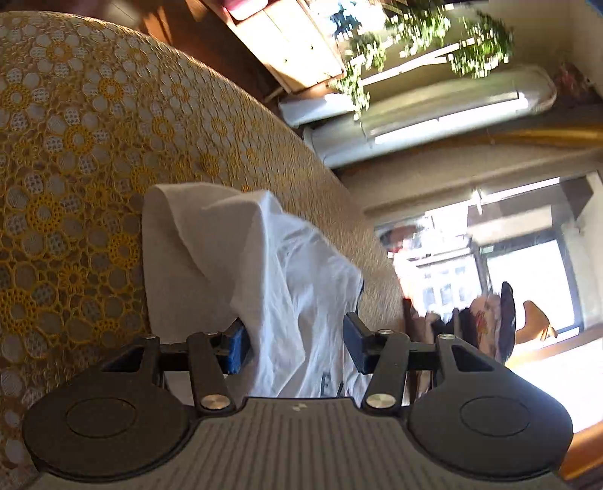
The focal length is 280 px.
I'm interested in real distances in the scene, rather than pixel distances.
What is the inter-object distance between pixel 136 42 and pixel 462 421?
0.273 meters

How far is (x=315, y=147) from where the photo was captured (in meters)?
1.810

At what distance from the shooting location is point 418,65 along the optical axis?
4.149 ft

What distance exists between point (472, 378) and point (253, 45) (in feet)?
4.760

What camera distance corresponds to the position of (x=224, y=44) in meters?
1.149

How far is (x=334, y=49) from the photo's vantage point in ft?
3.796

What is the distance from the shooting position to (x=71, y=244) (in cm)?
10.3

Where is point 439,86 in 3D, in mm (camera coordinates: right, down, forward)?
(880, -1025, 1385)

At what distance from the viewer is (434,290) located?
309.4 centimetres

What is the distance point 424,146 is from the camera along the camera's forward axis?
176.3cm

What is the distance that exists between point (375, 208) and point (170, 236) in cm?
186.1

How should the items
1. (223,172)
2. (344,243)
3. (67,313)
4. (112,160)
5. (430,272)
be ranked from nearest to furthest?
(67,313) → (112,160) → (223,172) → (344,243) → (430,272)

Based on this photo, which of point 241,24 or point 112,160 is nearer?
point 112,160

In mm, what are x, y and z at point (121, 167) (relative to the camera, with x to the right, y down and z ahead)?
(-102, -49, 136)

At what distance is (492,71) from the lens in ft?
3.934

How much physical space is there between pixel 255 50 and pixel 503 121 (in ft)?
5.270

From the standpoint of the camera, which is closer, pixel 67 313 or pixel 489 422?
pixel 489 422

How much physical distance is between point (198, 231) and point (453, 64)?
1759 mm

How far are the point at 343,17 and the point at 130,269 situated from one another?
1725 mm

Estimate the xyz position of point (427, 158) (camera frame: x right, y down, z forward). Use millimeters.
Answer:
(894, -649, 1748)

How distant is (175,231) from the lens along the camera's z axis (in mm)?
146

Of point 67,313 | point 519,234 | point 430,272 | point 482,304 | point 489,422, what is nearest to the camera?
point 489,422

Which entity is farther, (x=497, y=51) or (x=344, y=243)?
(x=497, y=51)
